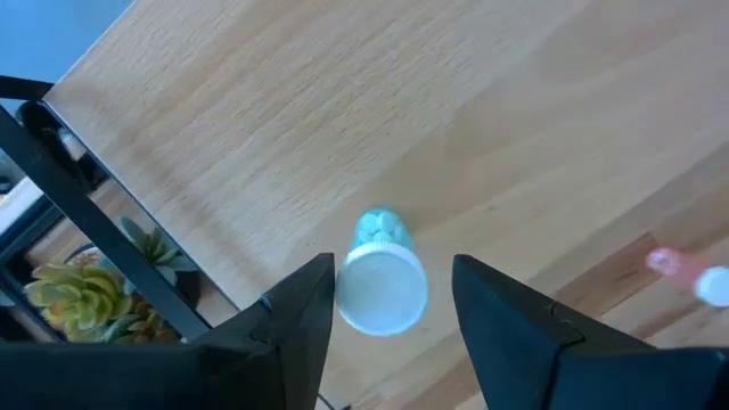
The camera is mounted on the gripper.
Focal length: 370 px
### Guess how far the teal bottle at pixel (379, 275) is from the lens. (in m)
Approximately 0.099 metres

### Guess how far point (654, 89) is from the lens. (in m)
Approximately 0.142 metres

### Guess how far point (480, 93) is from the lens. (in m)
Approximately 0.146 metres

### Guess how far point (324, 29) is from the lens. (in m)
Approximately 0.145 metres

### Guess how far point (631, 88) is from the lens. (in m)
Approximately 0.143 metres

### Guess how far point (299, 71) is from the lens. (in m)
Approximately 0.149 metres

